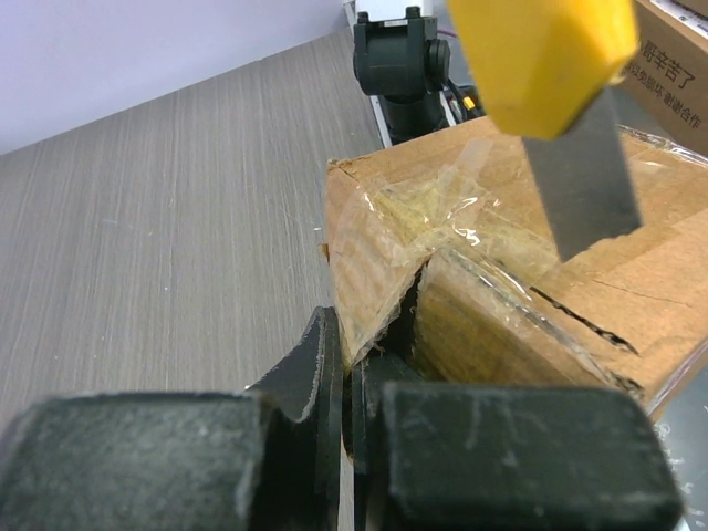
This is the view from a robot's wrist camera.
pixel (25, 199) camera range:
67 centimetres
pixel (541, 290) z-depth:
7 centimetres
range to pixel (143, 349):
48 centimetres
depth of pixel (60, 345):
51 centimetres
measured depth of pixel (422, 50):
39 centimetres
